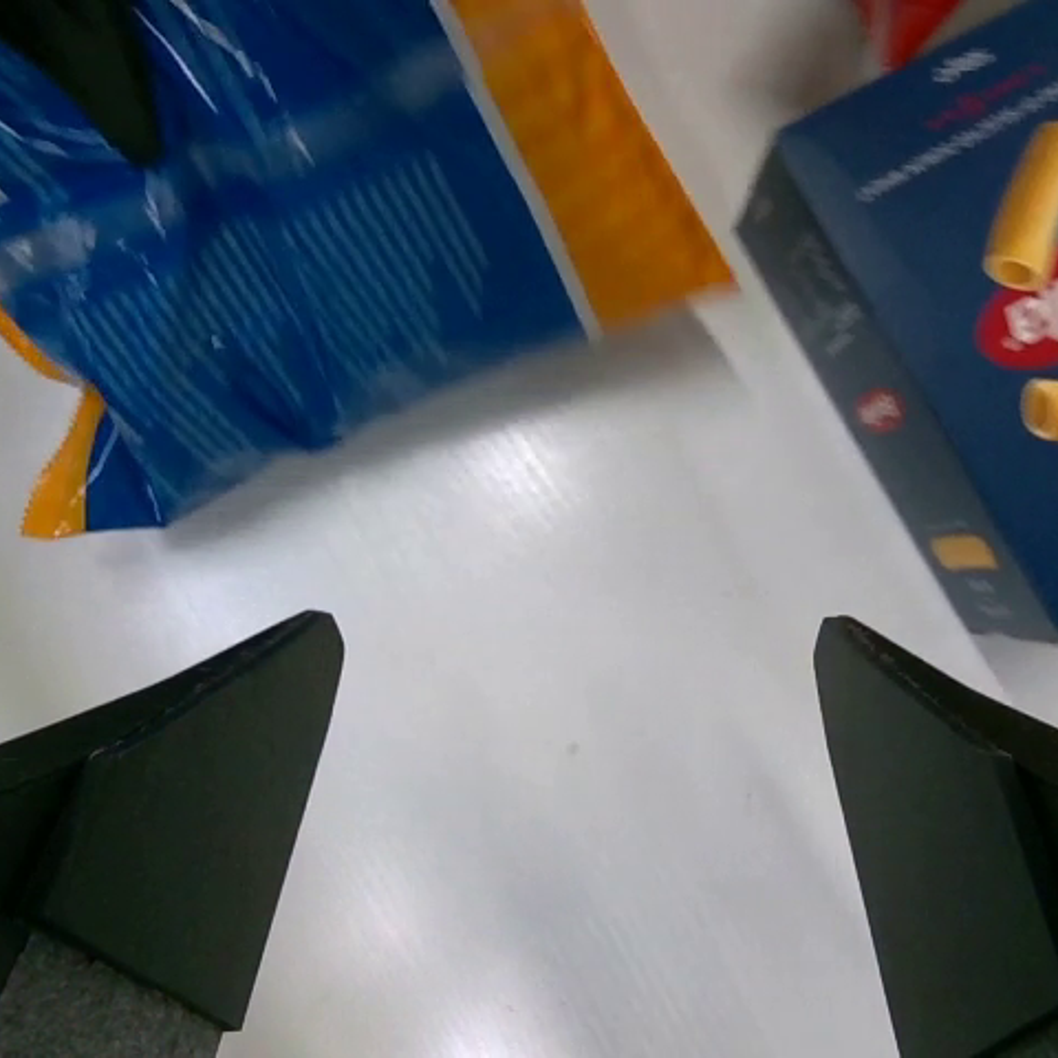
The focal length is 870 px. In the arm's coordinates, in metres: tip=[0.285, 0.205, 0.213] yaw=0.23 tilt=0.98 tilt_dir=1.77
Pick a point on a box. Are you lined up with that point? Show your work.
Box: pixel (1012, 247)
Where the gripper would land if lowered straight down: (572, 623)
Offset right in the image ≈ 0.143 m
Offset up in the image ≈ 0.124 m
Image right, in the arm's axes = (cos(yaw), sin(yaw)) = (cos(0.23), sin(0.23)) = (0.974, 0.228)
Image up, in the arm's axes = (-sin(yaw), cos(yaw)) = (-0.228, 0.974)
Move = offset right × image right + offset up × image up = 0.143 × (0.974, 0.228) + 0.124 × (-0.228, 0.974) = (0.111, 0.153) m
Target = tip + move = (0.285, 0.205) + (0.111, 0.153) = (0.396, 0.358) m
Length of the move = √(0.111² + 0.153²) = 0.189 m
Lined up (within 0.02 m)? 0.189 ≥ 0.02, so no
